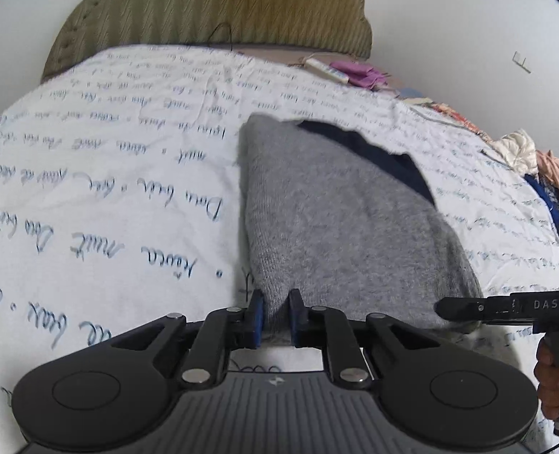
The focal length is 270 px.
Where along the depth axis is the olive headboard at x=206, y=25, counting from the camera, in cm?
77.1cm
Which of the surface at x=189, y=163 and the small grey knit garment at x=336, y=223 is the camera farther from?
The surface at x=189, y=163
I want to know how far the purple cloth at x=357, y=70 is from the surface at x=189, y=163. Report lengths in cm.
91.0cm
How far from the camera would you say the white sheet at x=116, y=180 is, in cm?
21.3cm
The purple cloth at x=357, y=70 or the surface at x=238, y=319, which one's closer?
The surface at x=238, y=319
Estimate, in the real 3D scene, the distance from the white sheet at x=116, y=180 to the surface at x=174, y=92. Report lengths in cm.
23.3cm
If you measured straight from the small grey knit garment at x=336, y=223 to the olive headboard at x=206, y=25 with a ruler, what would you get, in cm?
98.5cm
